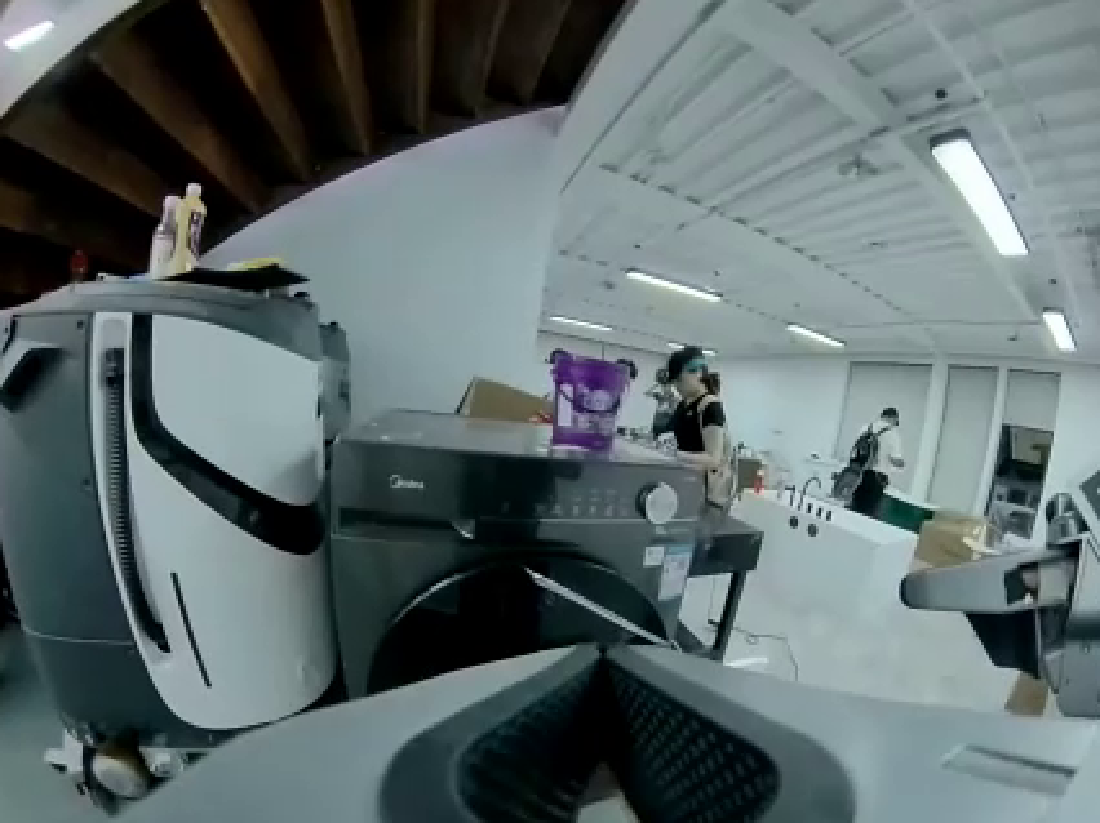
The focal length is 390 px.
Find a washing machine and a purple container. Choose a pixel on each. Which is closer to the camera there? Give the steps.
Washing machine: at (481, 540), depth ≈ 53.4 cm
Purple container: at (590, 388), depth ≈ 76.1 cm
Depths: 53.4 < 76.1
Answer: washing machine
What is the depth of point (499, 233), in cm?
177.4
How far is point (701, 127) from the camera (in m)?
1.840
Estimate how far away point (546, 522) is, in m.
0.562
